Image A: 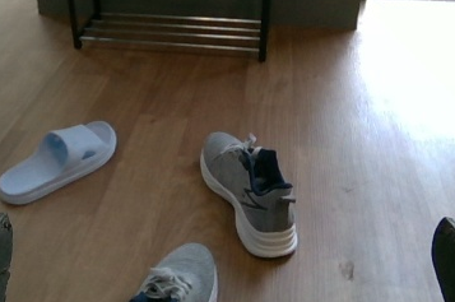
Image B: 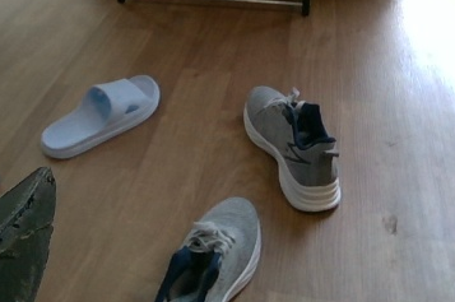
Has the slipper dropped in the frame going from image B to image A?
yes
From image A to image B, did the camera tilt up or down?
down
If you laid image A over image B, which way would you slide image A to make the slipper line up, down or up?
up
